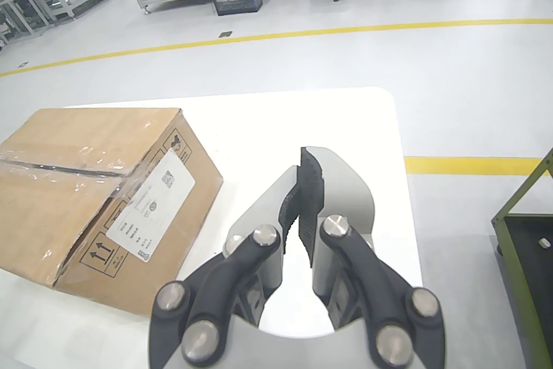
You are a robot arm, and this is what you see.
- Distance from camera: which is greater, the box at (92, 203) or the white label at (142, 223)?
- the white label
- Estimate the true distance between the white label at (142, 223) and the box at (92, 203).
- 5.9cm
